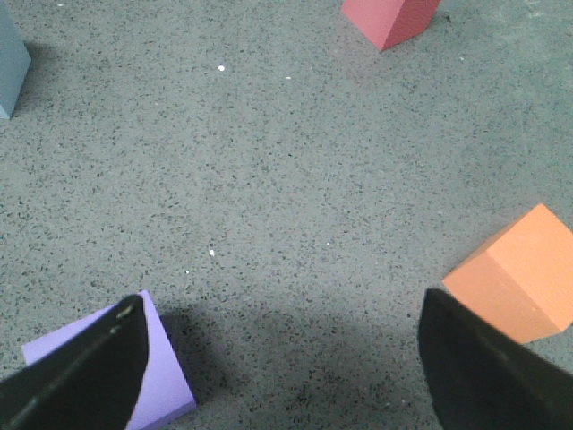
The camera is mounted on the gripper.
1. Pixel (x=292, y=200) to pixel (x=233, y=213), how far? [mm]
It's about 46 mm.
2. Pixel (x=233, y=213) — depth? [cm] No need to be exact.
It's 32 cm away.
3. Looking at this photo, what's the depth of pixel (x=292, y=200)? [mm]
Approximately 333 mm.
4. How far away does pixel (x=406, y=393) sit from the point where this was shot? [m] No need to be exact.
Roughly 0.28 m.
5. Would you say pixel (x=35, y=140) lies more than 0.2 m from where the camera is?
yes
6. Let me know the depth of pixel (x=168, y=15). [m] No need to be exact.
About 0.40 m.
